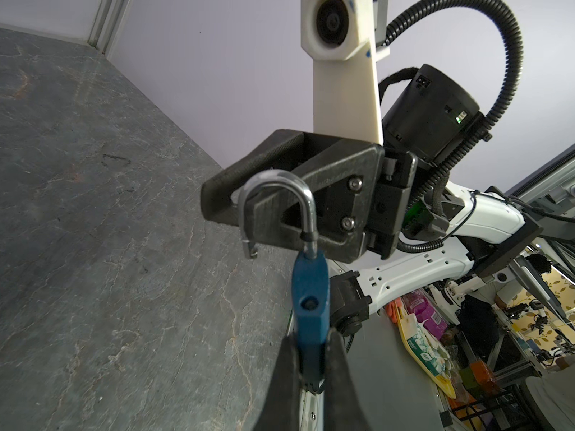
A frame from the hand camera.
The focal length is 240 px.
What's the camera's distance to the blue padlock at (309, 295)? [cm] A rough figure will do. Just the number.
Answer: 9
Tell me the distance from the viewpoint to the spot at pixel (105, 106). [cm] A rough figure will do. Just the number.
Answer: 51
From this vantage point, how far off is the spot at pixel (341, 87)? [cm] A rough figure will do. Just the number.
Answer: 14
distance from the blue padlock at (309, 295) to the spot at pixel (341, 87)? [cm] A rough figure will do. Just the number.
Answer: 11
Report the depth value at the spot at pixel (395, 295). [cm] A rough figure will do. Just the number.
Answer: 41
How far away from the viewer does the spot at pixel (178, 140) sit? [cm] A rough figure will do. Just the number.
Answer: 60
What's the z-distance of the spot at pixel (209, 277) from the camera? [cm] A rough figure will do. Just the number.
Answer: 42
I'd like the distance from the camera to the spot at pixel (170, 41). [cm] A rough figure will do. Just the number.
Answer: 62
